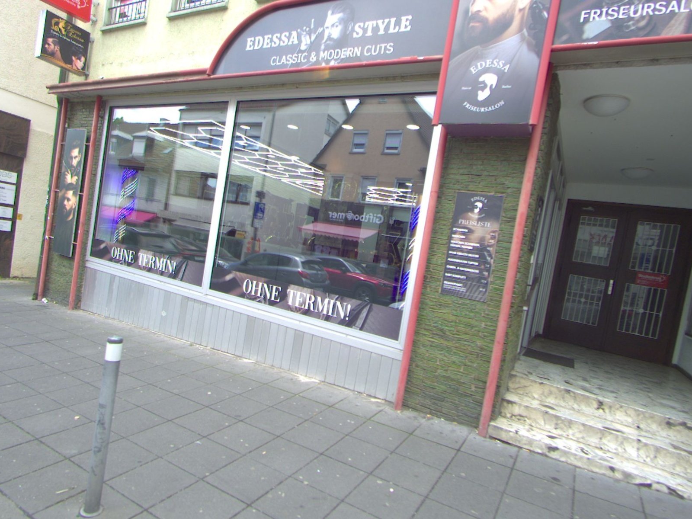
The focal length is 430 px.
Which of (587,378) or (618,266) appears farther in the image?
(618,266)

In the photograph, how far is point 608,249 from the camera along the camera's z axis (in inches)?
288

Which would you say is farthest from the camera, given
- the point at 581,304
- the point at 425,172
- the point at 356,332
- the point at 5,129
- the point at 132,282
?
the point at 5,129

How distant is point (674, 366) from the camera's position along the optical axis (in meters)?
6.80

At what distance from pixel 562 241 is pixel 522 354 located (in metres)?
3.38

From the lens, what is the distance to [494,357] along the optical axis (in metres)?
3.88

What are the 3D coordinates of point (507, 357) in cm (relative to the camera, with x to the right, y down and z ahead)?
(141, 83, 381)

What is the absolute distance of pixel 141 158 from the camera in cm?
758

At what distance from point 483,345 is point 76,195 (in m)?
6.78

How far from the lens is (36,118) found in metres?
9.84

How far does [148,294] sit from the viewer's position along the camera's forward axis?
20.2ft

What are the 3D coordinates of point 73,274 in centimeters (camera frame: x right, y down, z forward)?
(-456, 24, 691)

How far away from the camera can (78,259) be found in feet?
22.6

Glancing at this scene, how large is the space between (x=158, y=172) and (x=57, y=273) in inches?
114

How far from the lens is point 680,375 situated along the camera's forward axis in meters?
6.21

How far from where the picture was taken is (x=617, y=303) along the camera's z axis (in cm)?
719

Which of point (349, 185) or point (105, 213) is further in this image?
point (349, 185)

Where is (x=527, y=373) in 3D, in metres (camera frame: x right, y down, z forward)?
(1.86, 1.13, 4.47)

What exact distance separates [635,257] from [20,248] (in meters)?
12.8

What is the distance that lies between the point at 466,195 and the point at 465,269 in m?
0.67

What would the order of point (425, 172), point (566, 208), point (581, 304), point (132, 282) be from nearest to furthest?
point (425, 172), point (132, 282), point (566, 208), point (581, 304)

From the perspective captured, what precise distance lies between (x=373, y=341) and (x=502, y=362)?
1264 mm
